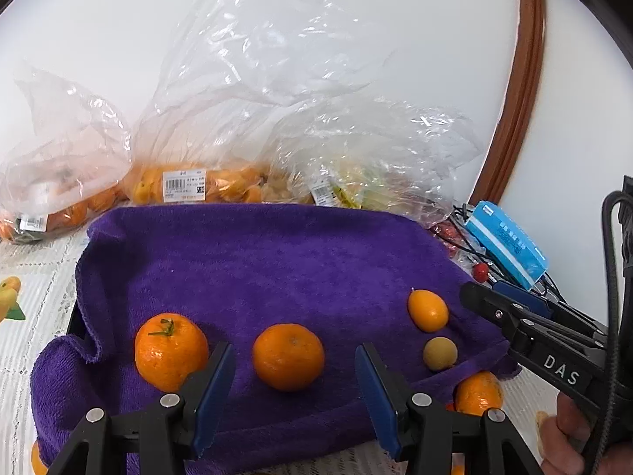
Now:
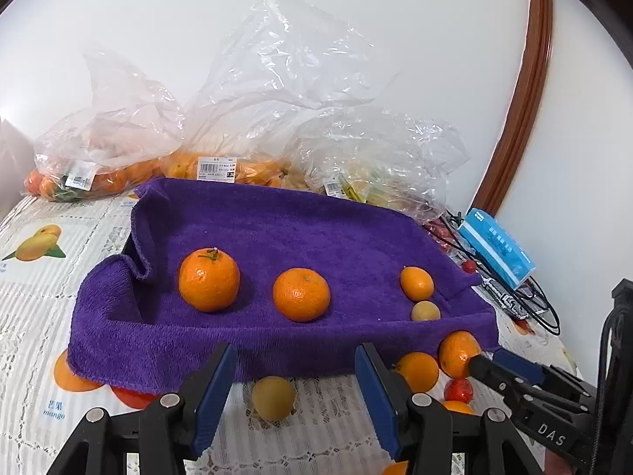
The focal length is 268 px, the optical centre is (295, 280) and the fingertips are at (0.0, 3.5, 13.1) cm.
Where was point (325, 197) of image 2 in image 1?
[312, 207]
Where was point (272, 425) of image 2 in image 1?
out of view
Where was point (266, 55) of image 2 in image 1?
[217, 41]
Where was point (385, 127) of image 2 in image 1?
[381, 119]
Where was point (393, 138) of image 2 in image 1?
[392, 132]
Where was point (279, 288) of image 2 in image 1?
[260, 355]
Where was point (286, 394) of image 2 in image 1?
out of view
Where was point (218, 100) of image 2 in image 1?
[164, 108]
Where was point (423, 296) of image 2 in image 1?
[436, 326]
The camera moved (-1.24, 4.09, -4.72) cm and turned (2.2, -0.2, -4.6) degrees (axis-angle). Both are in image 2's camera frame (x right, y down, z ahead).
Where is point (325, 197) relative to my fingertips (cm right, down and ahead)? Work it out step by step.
In image 1: (312, 207)
Lens distortion: too large to triangulate
Estimated depth ≈ 32.3 cm
Right of the camera ≈ 3.7 cm
Down from the camera ≈ -10.5 cm
Offset = (right, down, depth) - fingertips = (3.7, -10.5, 32.3) - (0.0, 3.5, 13.1) = (3.7, -14.0, 19.2) cm
Would the fingertips close on that exact spot? no
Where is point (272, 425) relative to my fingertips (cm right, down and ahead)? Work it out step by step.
In image 1: out of view, so can't triangulate
Estimated depth ≈ 13.9 cm
Right of the camera ≈ -1.3 cm
Down from the camera ≈ 8.4 cm
Offset = (right, down, depth) - fingertips = (-1.3, 8.4, 13.9) - (0.0, 3.5, 13.1) = (-1.3, 4.9, 0.8) cm
Would the fingertips close on that exact spot? no
